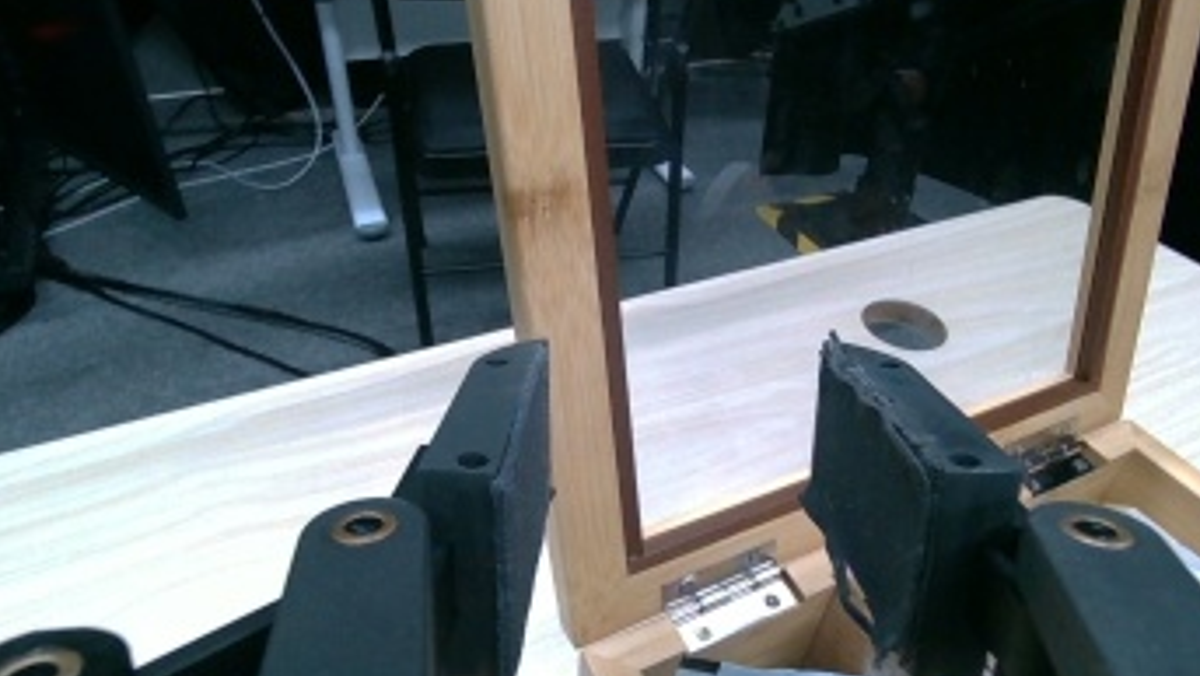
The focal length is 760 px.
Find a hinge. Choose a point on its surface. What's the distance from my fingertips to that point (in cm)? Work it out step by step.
Where the fingertips would meet: at (686, 418), depth ~ 11.4 cm
Hinge: at (732, 593), depth ~ 21.9 cm
Forward = object depth - fingertip depth = 21.9 - 11.4 = 10.5 cm
Right of the fingertips ~ 2.2 cm
Down from the fingertips ~ 5.8 cm
Total distance = sqrt(forward**2 + right**2 + down**2) = sqrt(10.5**2 + 2.2**2 + 5.8**2) = 12.2 cm
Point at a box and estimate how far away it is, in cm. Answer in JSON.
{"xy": [624, 551], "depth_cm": 20.3}
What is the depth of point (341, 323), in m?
1.41
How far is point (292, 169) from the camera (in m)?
1.82
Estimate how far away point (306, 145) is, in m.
1.91
